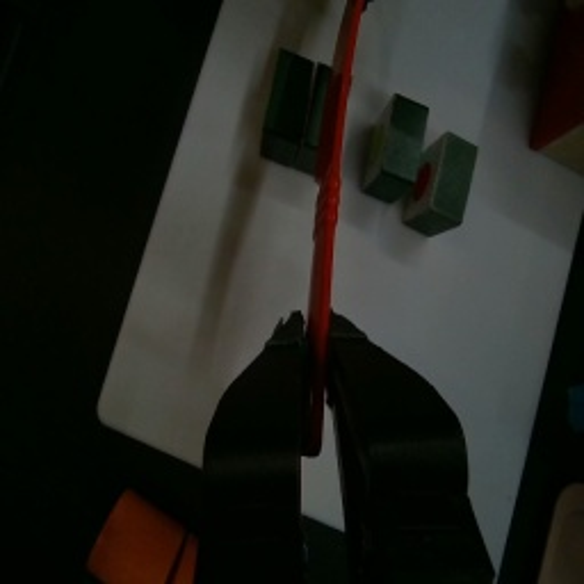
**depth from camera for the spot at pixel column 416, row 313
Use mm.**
Close to 229 mm.

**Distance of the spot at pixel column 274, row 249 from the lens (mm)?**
Roughly 221 mm from the viewpoint.

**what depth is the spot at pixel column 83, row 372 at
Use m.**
Maybe 0.208 m.

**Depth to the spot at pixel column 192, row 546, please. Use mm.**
Looks like 194 mm.

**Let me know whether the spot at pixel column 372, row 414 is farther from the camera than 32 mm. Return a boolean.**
True

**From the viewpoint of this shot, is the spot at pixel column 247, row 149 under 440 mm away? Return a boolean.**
True

